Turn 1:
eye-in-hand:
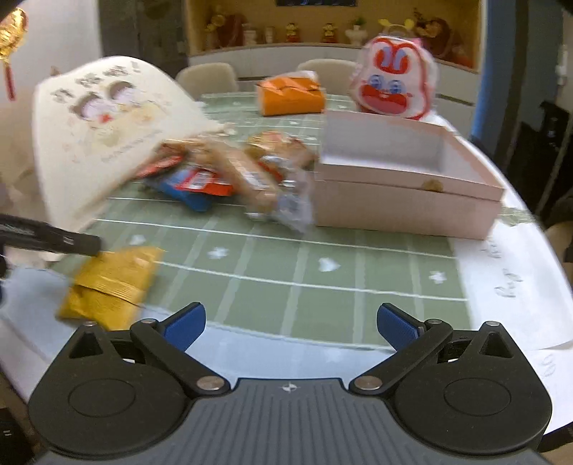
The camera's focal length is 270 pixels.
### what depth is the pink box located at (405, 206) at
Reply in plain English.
Its depth is about 23.7 cm.

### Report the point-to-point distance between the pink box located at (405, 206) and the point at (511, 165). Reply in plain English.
About 241.9 cm apart.

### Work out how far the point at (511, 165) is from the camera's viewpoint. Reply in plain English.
The camera is 167.5 cm from the point at (511, 165).

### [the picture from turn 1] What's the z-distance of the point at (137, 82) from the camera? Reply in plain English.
35.7 cm or so.

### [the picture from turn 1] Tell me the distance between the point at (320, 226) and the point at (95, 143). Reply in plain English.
34.8 cm

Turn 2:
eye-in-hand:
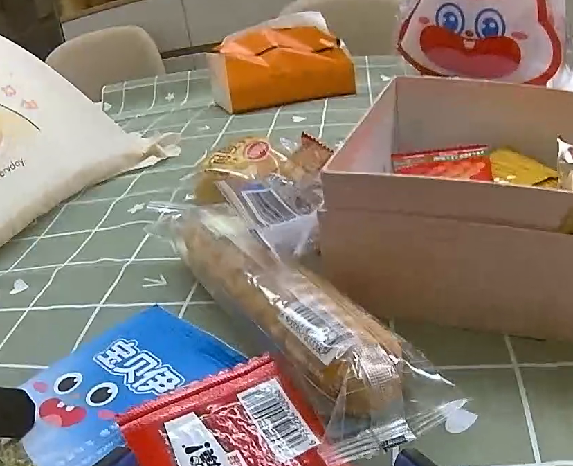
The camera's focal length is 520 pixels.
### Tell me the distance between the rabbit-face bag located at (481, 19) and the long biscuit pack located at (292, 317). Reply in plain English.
About 49.8 cm.

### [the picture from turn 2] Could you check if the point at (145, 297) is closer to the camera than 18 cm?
no

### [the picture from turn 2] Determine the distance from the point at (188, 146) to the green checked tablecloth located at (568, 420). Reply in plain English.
Close to 42.2 cm.

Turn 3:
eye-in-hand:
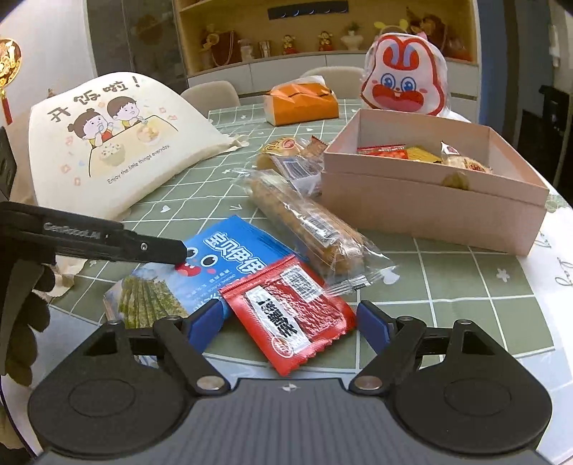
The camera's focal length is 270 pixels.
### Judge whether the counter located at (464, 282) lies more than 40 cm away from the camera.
no

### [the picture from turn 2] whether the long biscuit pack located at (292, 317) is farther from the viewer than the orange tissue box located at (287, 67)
no

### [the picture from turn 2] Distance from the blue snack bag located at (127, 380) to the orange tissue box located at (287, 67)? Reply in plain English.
The distance is about 46.1 cm.

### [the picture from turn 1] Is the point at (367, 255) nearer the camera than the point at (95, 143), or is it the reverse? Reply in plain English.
That would be the point at (367, 255).

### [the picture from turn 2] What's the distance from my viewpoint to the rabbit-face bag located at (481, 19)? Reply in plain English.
Looks like 53.5 cm.

